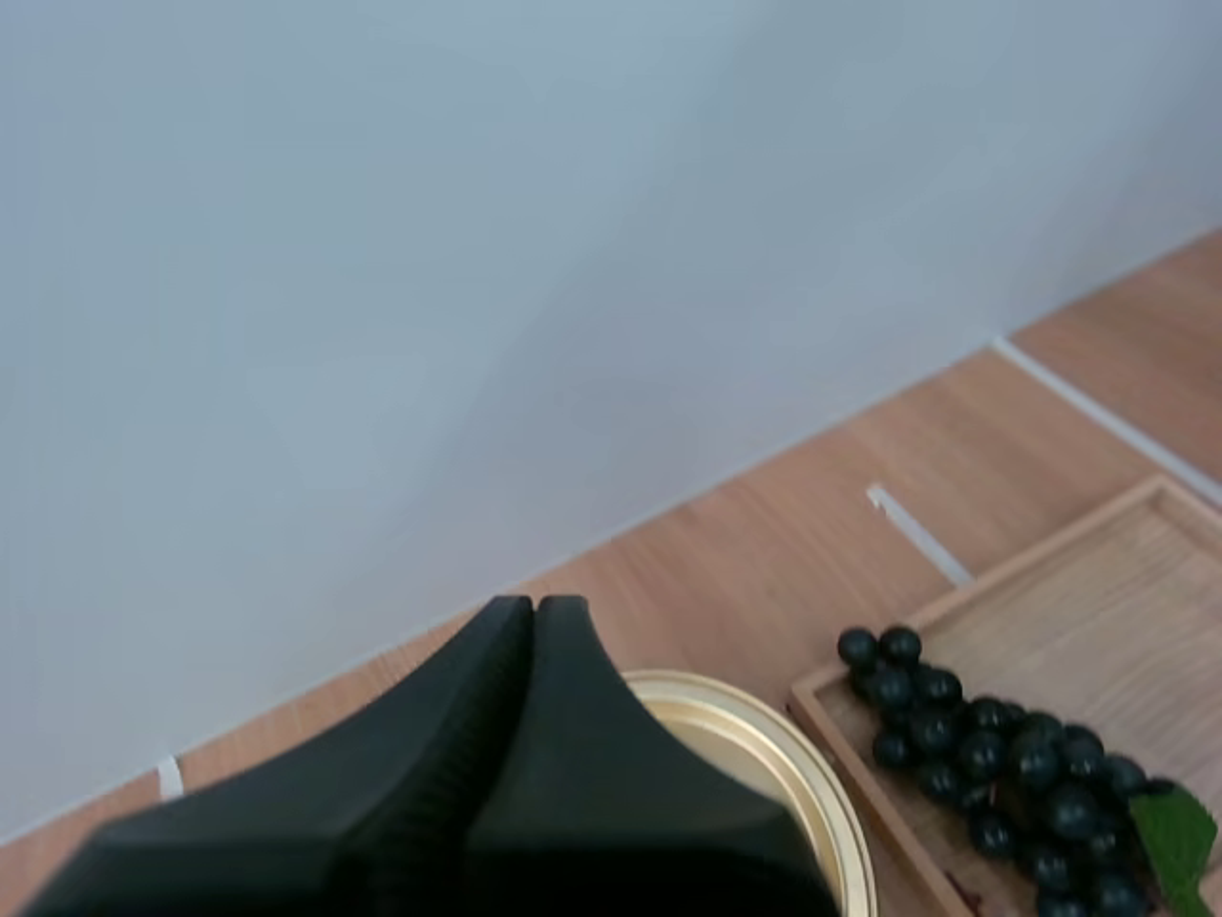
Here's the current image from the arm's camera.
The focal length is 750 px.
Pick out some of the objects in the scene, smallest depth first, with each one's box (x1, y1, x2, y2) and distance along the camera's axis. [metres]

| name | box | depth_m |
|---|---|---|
| black grape bunch | [838, 627, 1172, 917] | 0.300 |
| gold round plate | [624, 671, 878, 917] | 0.326 |
| wooden tray | [789, 478, 1222, 917] | 0.395 |

